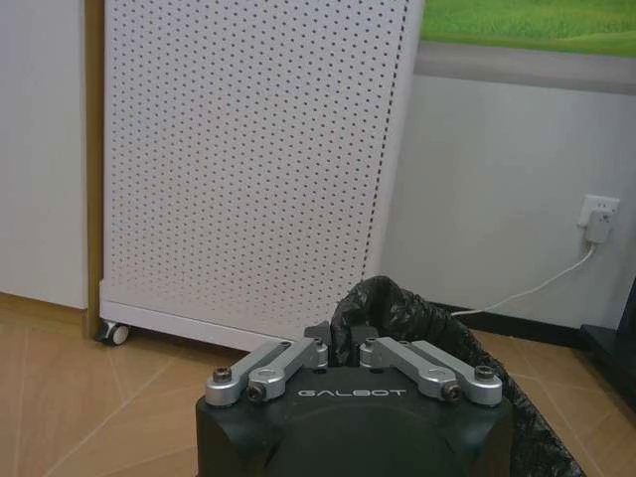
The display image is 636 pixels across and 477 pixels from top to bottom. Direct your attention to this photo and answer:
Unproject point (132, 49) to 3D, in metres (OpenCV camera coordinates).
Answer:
(-0.332, -0.347, 0.689)

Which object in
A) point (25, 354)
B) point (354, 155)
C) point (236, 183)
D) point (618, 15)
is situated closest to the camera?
point (354, 155)

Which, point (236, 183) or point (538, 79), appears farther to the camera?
point (538, 79)

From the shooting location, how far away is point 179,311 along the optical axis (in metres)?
0.79

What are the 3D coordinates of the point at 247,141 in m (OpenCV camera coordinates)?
(-0.125, -0.180, 0.685)

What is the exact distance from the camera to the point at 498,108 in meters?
1.03

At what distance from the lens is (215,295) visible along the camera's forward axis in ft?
2.50

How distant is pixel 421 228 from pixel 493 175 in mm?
239

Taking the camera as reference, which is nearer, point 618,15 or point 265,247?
point 265,247

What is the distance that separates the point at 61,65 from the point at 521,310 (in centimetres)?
124.9

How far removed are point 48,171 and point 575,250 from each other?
1.28m

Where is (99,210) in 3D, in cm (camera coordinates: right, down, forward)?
(-43.9, -6.8, 77.8)

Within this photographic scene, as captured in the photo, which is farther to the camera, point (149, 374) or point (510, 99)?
point (510, 99)

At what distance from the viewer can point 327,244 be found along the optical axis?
2.288ft

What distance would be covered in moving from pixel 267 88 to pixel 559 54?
79.6 cm

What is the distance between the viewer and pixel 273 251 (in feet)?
2.36

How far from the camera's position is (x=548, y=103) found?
1.01 metres

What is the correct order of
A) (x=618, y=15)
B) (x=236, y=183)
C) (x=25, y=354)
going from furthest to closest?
(x=618, y=15) > (x=25, y=354) > (x=236, y=183)

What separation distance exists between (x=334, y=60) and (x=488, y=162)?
2.036 feet

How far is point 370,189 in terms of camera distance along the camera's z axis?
663mm

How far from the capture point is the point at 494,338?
1117 millimetres

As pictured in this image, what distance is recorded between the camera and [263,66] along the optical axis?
65.3cm

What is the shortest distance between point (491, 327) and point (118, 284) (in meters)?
0.99
